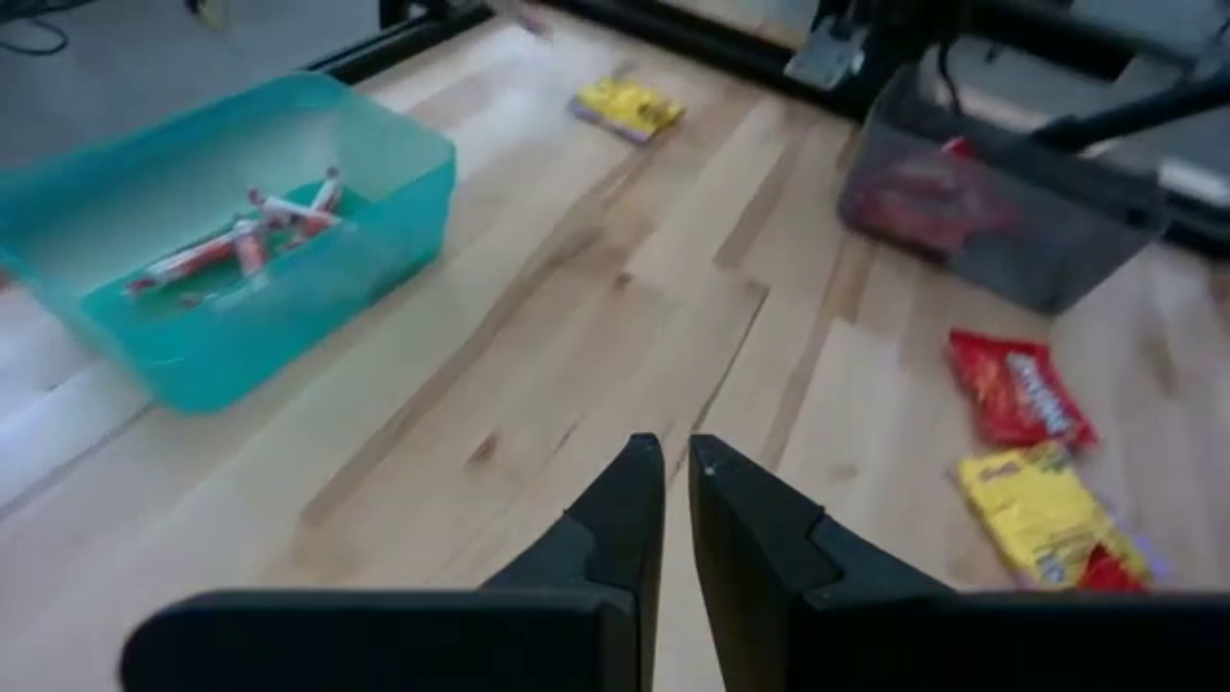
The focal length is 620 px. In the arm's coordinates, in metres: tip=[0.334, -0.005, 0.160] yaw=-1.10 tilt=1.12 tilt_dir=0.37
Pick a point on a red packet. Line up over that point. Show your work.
Red packet: at (1027, 412)
Where the gripper would land: below the image
Error right in the image ≈ 0.258 m
Error up in the image ≈ 0.158 m
Image right, in the arm's axes = (cos(yaw), sin(yaw)) = (cos(-1.10), sin(-1.10)) = (0.454, -0.891)
Image up, in the arm's axes = (-sin(yaw), cos(yaw)) = (0.891, 0.454)
Move = error right × image right + error up × image up = 0.258 × (0.454, -0.891) + 0.158 × (0.891, 0.454) = (0.258, -0.158) m
New position = tip + move = (0.334, -0.005) + (0.258, -0.158) = (0.592, -0.163) m
Distance to move = √(0.258² + (-0.158)²) = 0.303 m
Lined up already (within 0.02 m)? 0.303 ≥ 0.02, so no
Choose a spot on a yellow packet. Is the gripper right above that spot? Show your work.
Yellow packet: at (1048, 521)
Where the gripper would land: below the image
Error right in the image ≈ 0.228 m
Error up in the image ≈ 0.084 m
Image right, in the arm's axes = (cos(yaw), sin(yaw)) = (cos(-1.10), sin(-1.10)) = (0.454, -0.891)
Image up, in the arm's axes = (-sin(yaw), cos(yaw)) = (0.891, 0.454)
Move = error right × image right + error up × image up = 0.228 × (0.454, -0.891) + 0.084 × (0.891, 0.454) = (0.178, -0.165) m
New position = tip + move = (0.334, -0.005) + (0.178, -0.165) = (0.512, -0.170) m
Distance to move = √(0.178² + (-0.165)²) = 0.243 m
Lined up (within 0.02 m)? 0.243 ≥ 0.02, so no
